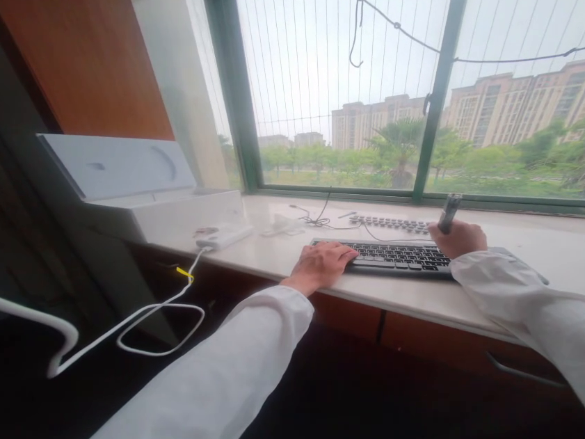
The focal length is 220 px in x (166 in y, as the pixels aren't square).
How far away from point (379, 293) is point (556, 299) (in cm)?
20.9

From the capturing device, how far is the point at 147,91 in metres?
0.790

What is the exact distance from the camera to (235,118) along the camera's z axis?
3.903 feet

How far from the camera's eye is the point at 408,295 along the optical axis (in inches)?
11.84

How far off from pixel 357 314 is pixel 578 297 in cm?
32.3

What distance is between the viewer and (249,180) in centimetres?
136.3

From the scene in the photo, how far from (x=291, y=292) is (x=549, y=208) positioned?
99.7 cm

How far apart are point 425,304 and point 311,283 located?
17.3cm

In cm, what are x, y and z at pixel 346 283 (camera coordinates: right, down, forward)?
(9.4, 14.6, 35.6)

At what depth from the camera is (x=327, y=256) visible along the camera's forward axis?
365 millimetres

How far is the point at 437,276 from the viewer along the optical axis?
1.086 feet

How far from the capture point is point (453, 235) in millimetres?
327

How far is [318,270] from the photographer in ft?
1.132

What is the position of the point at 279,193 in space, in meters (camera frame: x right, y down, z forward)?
(-0.070, -0.206, 1.360)

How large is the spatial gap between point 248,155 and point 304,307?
1.217 metres

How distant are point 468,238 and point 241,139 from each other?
4.054 feet

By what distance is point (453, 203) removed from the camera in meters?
0.322

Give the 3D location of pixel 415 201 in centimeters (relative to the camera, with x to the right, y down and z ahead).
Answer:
(52.1, -10.3, 85.0)
